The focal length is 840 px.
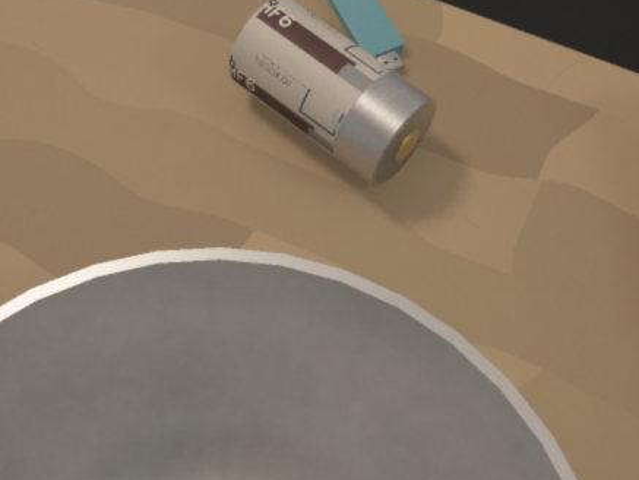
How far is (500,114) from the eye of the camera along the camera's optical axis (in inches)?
11.44

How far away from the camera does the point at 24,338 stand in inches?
7.76

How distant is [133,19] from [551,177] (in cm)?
15.8

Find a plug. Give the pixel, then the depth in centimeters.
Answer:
(361,13), 30.2 centimeters

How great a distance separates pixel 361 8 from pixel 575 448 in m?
0.167

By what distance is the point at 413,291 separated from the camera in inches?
10.35

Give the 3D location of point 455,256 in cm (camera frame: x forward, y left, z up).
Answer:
(26.8, -4.3, -0.5)

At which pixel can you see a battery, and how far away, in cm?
[331, 90], 25.7 cm

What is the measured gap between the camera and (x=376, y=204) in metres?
0.276

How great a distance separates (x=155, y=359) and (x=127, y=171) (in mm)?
83

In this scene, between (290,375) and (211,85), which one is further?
(211,85)

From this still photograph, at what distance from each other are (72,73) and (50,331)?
0.126 metres

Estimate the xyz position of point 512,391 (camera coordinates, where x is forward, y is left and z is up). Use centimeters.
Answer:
(18.2, -4.2, -3.3)

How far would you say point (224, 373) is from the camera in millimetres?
225

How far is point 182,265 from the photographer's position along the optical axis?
0.195m

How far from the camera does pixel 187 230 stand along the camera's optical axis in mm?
271

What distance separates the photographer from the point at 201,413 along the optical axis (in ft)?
0.754
